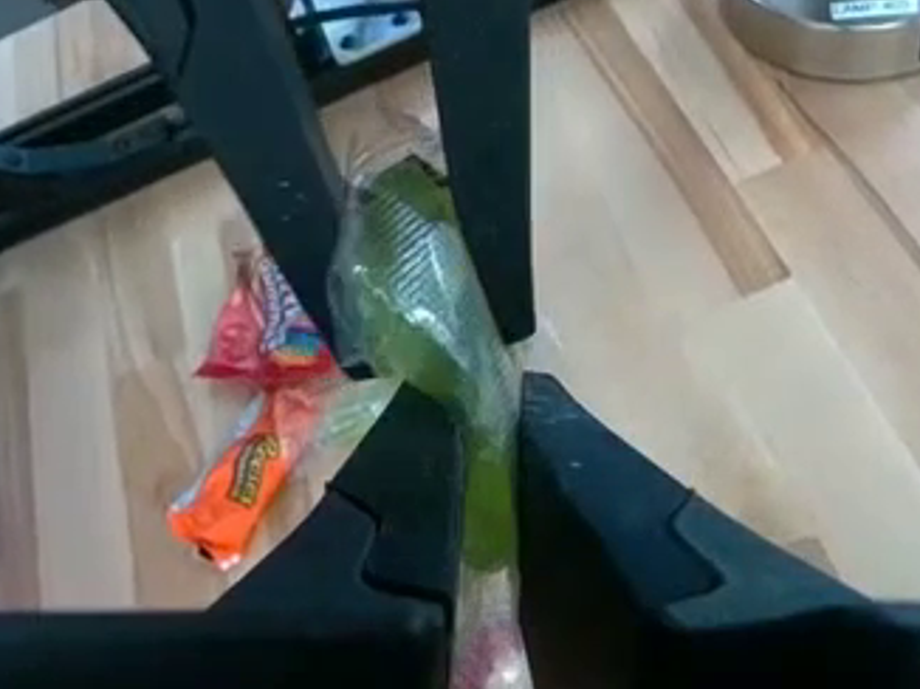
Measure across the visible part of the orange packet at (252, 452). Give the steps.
Physical size ≈ 7.6 cm
Endpoints: (198, 546), (290, 388)
Size in the image = √((290 - 198)² + (546 - 388)²) = 183 px
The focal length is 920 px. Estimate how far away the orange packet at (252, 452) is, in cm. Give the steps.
Distance from the camera = focal length × physical size / size in the image = 920 × 7.6 / 183 = 38.2 cm
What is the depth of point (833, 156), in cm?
40.2
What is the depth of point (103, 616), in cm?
3.7
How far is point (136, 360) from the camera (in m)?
0.45
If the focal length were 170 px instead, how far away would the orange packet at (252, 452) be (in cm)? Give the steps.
Distance from the camera = focal length × physical size / size in the image = 170 × 7.6 / 183 = 7.1 cm
